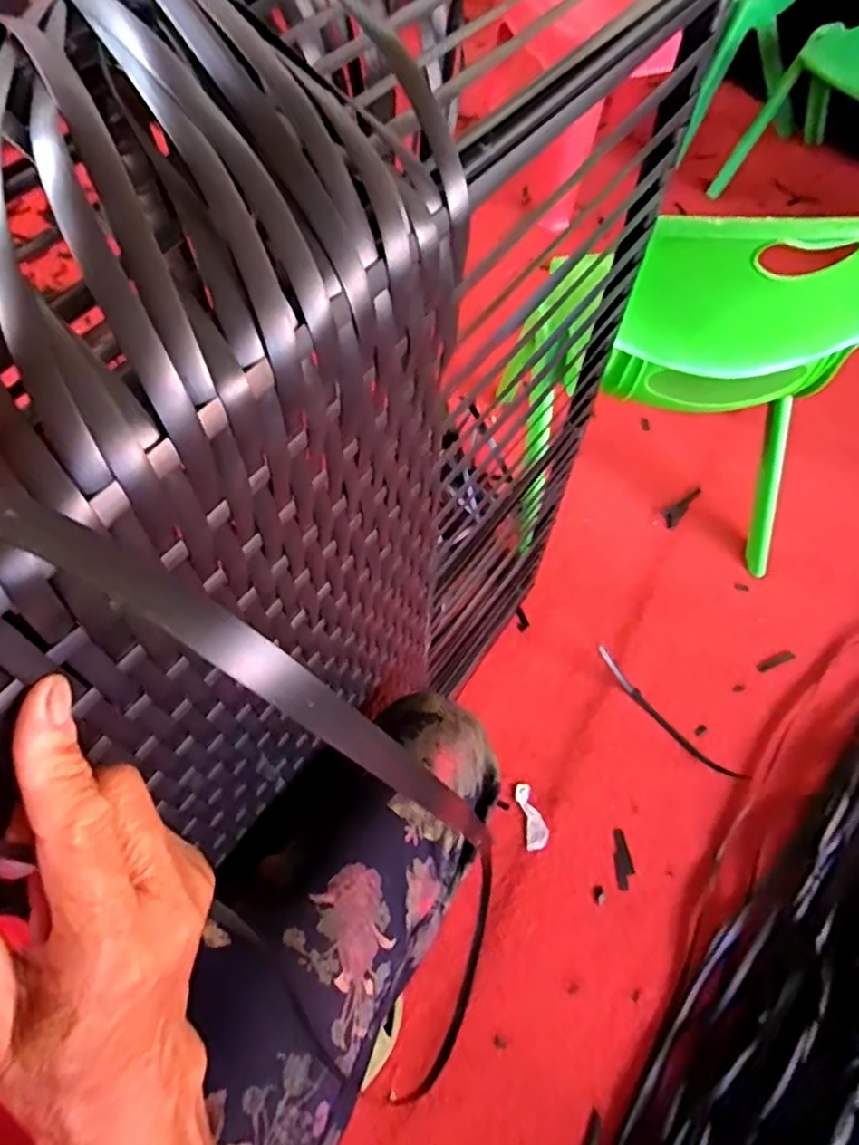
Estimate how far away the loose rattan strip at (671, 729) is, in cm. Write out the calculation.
Edge pixels: (597, 648), (740, 780)
Real size ≈ 23.6 cm
Size in the image = √((740 - 597)² + (780 - 648)²) = 195 px
Focal length ≈ 660 px
Distance = focal length × real size / size in the image = 660 × 23.6 / 195 = 79.9 cm
